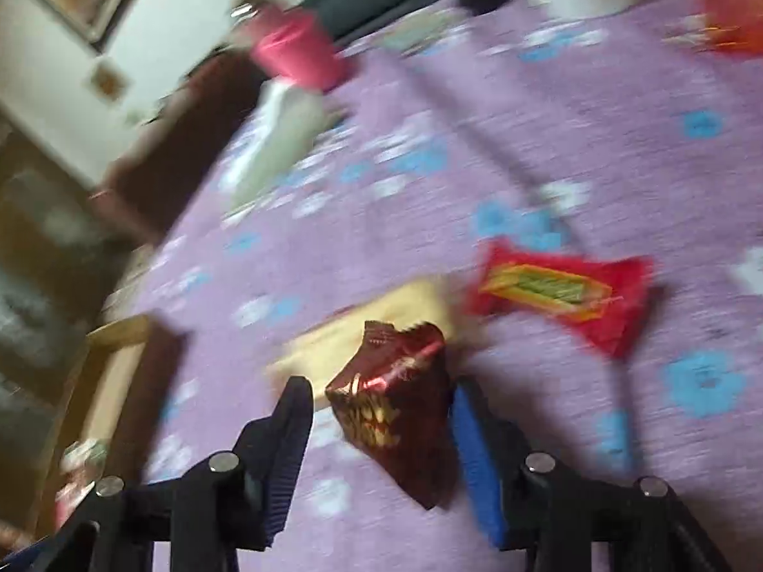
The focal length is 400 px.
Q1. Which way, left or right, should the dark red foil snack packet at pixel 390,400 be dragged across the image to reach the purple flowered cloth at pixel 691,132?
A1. right

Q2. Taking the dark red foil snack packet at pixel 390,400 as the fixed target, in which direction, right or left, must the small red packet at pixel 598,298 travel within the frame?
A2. left

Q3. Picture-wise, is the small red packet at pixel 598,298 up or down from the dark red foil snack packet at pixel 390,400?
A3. up

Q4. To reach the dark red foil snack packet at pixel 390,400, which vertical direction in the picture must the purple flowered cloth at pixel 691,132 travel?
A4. down

